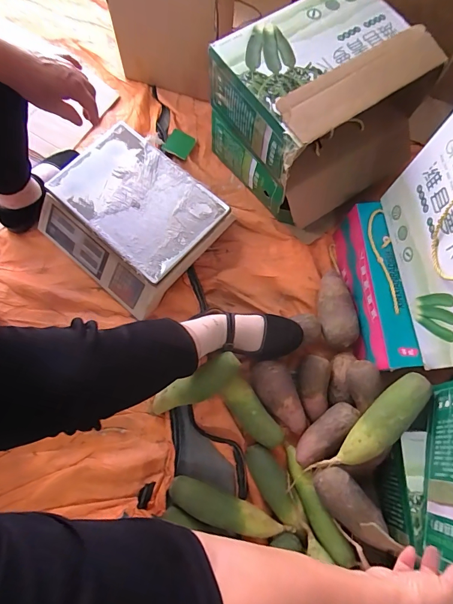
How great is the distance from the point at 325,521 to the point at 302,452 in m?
0.115

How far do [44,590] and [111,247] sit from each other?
0.603 m

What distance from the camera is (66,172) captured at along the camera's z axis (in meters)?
0.756

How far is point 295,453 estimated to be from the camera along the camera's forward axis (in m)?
0.675

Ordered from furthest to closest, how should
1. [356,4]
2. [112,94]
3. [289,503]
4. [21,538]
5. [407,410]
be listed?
1. [112,94]
2. [356,4]
3. [289,503]
4. [407,410]
5. [21,538]

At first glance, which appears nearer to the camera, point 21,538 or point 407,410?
point 21,538

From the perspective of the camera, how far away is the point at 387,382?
24.14 inches

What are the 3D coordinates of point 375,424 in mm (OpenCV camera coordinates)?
(249, 205, 574)

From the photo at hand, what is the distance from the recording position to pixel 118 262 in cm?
71.9

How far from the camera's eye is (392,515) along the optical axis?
609 millimetres

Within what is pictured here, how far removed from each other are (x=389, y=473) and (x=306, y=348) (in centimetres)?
27.5

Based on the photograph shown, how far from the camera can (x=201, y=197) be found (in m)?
0.741

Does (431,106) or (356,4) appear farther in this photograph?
(431,106)

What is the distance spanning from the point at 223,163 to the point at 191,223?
0.267 metres

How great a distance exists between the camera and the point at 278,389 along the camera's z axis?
2.175 ft

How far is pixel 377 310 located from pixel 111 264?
1.805ft

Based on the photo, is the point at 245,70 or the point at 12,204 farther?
the point at 12,204

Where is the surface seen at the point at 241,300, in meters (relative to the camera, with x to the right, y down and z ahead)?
(0.033, -0.003, 0.783)

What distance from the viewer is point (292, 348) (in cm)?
66.5

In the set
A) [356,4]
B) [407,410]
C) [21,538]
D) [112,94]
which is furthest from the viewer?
[112,94]

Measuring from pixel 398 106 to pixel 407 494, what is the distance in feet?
2.593

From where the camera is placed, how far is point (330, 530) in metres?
0.593

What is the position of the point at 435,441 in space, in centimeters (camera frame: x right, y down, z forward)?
(33.8, 22.5, 55.4)
